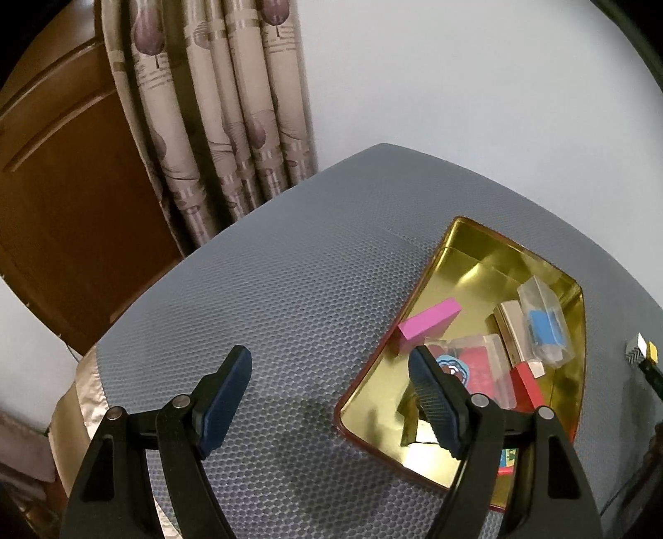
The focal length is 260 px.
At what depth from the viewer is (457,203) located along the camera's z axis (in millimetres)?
342

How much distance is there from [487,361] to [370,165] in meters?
0.383

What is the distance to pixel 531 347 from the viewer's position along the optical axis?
168mm

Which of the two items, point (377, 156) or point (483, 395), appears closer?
point (483, 395)

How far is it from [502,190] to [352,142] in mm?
384

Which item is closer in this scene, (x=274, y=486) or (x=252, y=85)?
(x=274, y=486)

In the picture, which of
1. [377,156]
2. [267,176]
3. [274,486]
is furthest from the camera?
[267,176]

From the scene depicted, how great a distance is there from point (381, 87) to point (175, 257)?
0.639 metres

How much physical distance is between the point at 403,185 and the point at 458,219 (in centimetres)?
16.3

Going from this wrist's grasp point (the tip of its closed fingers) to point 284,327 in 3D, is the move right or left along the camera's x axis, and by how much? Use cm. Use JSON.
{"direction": "left", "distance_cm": 4.1}

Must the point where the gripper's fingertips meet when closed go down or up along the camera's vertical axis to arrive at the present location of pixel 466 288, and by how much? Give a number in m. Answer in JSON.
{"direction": "up", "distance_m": 0.028}

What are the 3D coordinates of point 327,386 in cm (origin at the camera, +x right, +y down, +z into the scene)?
(-0.1, 8.3, 19.0)

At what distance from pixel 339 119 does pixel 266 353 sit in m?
0.588

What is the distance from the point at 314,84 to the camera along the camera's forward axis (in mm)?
512

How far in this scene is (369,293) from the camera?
24.6 centimetres

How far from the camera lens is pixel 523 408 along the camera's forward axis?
134 millimetres

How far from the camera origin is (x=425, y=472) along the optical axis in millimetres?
137

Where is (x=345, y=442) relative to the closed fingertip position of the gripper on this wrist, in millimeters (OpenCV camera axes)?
(12, 82, 29)

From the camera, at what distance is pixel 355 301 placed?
240 millimetres

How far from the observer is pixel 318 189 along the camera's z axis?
0.379m

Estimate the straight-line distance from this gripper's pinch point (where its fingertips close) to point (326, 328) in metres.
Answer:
0.094

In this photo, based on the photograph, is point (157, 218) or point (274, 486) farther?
point (157, 218)

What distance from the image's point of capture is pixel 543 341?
156mm

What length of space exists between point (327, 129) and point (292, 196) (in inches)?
14.32

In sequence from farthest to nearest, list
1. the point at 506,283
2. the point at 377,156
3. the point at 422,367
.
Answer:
the point at 377,156 → the point at 506,283 → the point at 422,367

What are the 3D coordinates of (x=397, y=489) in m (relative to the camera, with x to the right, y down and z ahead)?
(0.048, 0.147, 0.131)

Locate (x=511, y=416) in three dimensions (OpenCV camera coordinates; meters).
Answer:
(0.062, 0.046, 0.061)
